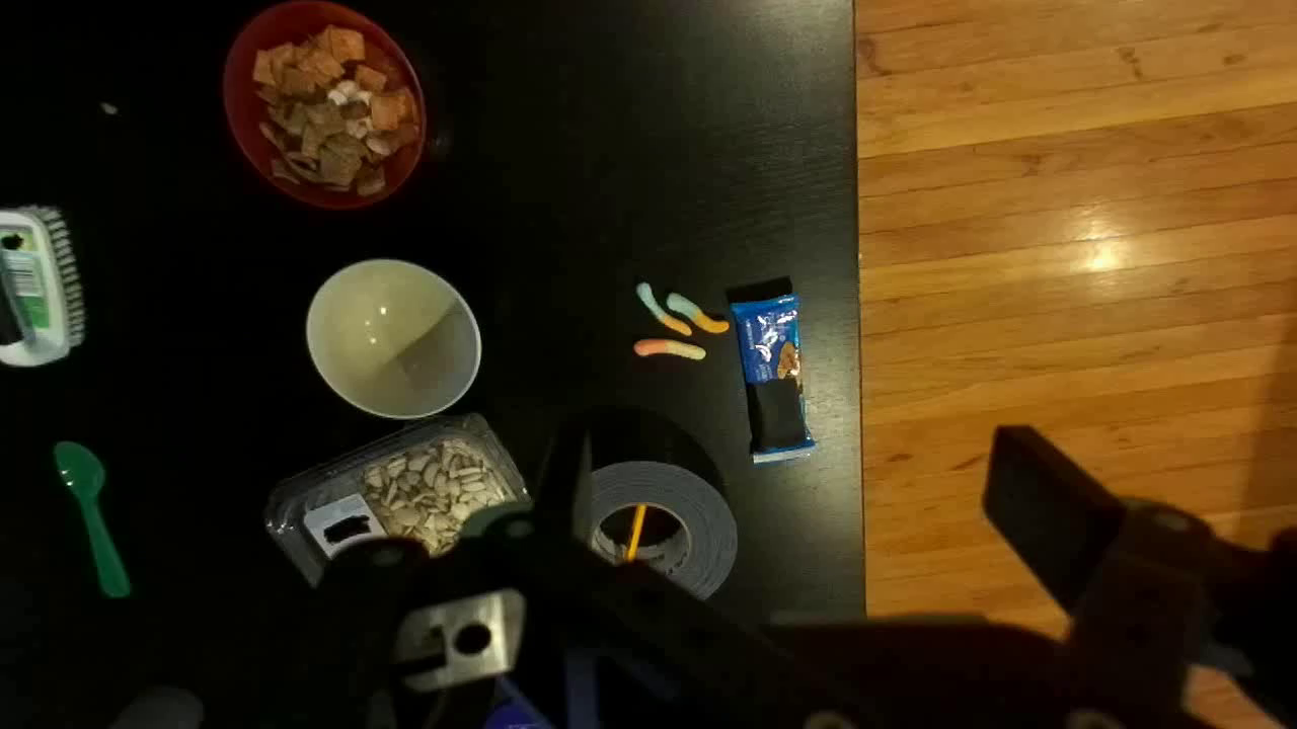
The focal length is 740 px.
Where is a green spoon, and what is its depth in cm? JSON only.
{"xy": [91, 516], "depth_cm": 61.8}
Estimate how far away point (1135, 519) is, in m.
0.120
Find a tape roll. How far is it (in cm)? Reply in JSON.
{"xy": [699, 516], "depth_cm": 57.7}
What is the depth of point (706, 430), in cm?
60.2
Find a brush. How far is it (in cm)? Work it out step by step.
Location: (40, 290)
Edge pixels: (43, 207), (43, 365)
Span in the image = 365 - 207 = 158 px
Physical span ≈ 11.1 cm
Depth = focal length × physical span / span in the image = 740 × 11.1 / 158 = 52.0 cm
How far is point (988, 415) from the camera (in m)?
1.481
